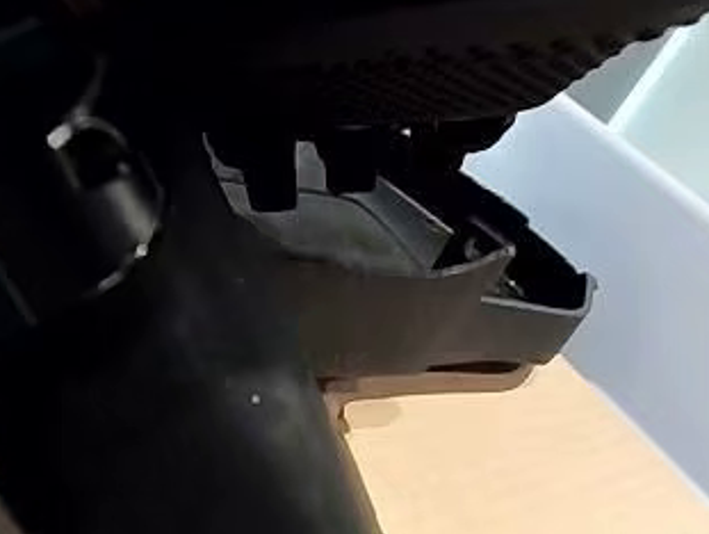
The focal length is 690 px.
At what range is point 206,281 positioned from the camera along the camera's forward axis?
0.062 meters

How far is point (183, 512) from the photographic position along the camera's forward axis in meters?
0.062

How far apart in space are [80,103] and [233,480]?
0.036m

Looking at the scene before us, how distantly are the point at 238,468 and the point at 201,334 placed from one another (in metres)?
0.014

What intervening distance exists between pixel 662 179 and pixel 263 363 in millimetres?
255

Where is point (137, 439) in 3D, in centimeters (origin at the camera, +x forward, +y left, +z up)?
(6.0, 2.0, -1.5)

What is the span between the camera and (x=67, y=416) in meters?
0.058

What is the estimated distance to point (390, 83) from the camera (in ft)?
0.235

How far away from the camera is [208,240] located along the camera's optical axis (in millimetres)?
64

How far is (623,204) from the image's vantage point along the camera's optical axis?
28.7 cm

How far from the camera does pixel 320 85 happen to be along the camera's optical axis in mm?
71

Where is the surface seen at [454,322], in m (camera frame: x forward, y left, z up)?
(0.166, -0.023, -0.013)

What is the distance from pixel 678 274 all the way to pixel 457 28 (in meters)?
0.236

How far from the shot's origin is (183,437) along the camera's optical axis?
6.1 centimetres

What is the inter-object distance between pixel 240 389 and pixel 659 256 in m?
0.245

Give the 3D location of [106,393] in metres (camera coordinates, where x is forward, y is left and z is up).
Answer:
(0.058, 0.022, -0.011)

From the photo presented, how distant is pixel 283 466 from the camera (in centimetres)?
6.5
